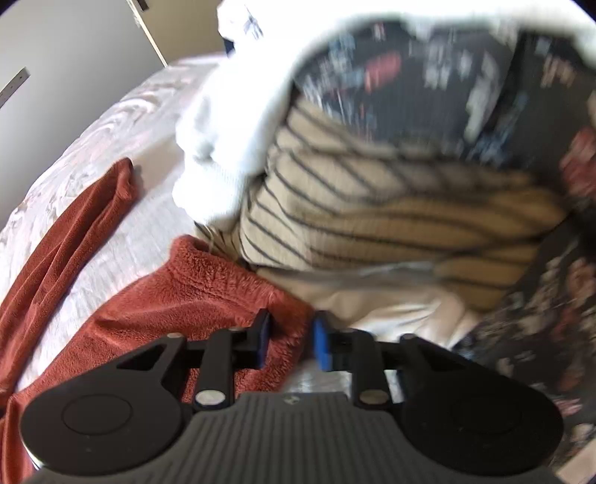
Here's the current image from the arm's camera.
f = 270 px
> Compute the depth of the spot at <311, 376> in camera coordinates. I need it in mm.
Maybe 148 millimetres.
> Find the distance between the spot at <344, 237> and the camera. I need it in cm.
It's about 12.5 centimetres away.
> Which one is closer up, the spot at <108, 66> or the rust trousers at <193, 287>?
the rust trousers at <193, 287>
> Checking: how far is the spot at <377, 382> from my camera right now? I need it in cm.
About 6.3 centimetres.
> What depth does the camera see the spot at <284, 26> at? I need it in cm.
Close to 13.0 centimetres.
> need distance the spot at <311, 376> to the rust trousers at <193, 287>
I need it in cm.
~9.0 centimetres
